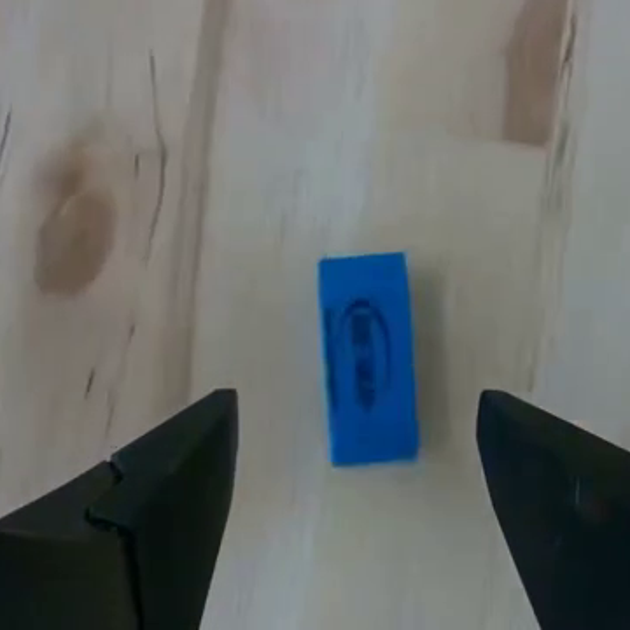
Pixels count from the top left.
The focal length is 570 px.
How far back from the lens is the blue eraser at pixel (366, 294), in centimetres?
13.5 centimetres
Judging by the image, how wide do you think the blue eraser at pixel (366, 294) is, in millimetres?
21 millimetres
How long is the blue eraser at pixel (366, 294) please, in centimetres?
4.9 centimetres
